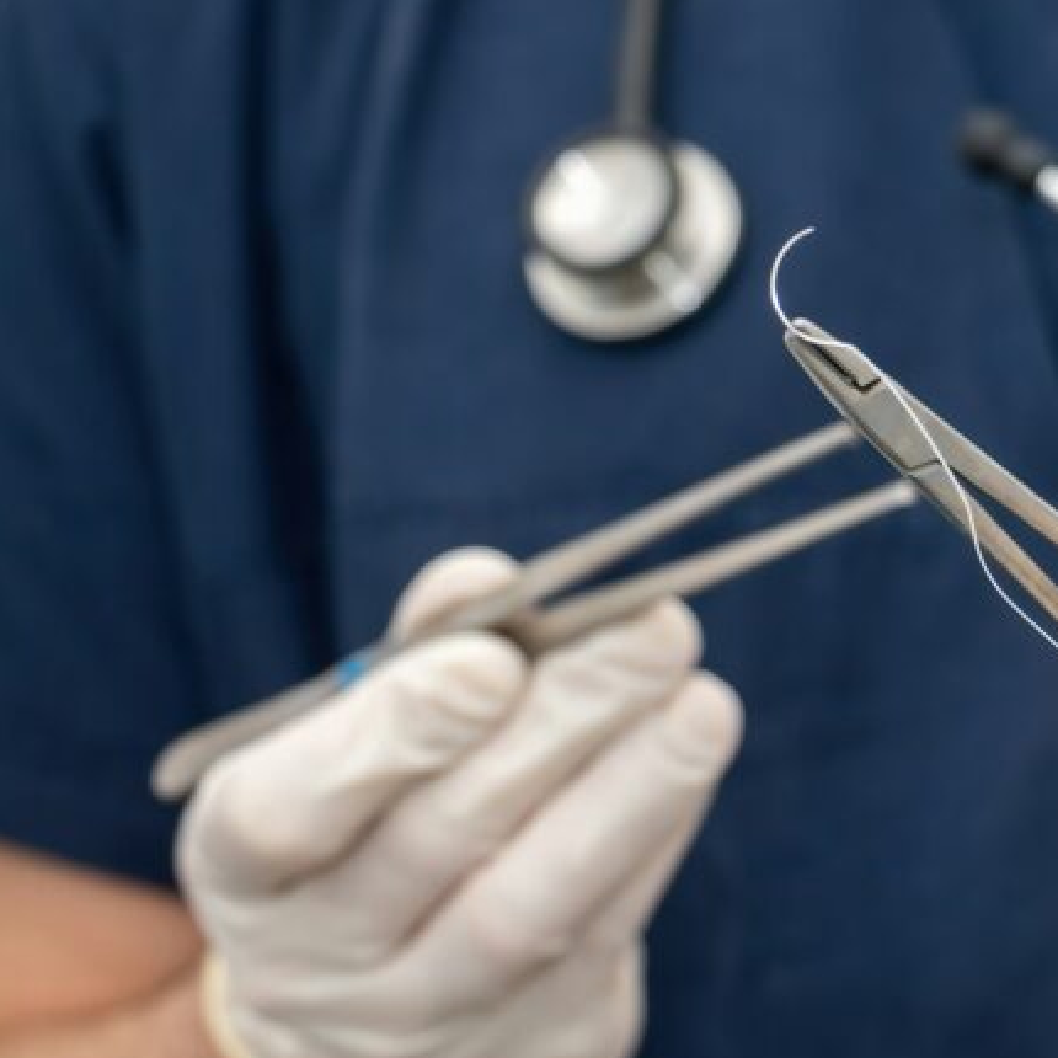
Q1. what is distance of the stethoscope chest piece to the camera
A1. 22.9 in

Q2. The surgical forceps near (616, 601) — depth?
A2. 21.0 in

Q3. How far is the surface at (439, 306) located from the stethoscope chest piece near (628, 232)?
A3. 2.1 in

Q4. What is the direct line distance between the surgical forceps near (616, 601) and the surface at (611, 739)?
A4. 1.5 in

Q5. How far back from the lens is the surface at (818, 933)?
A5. 23.0 in

